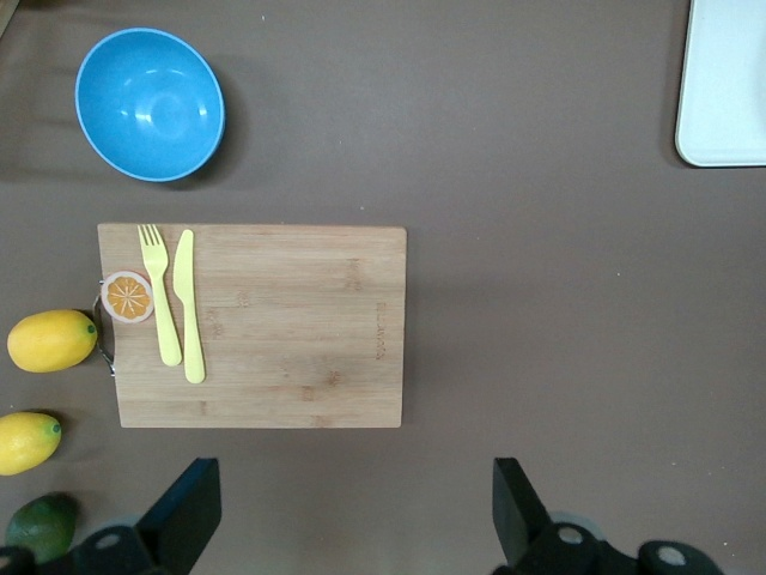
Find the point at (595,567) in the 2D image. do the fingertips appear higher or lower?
higher

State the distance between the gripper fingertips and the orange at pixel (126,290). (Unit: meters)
around 0.433 m

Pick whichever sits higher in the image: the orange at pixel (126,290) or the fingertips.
the orange at pixel (126,290)

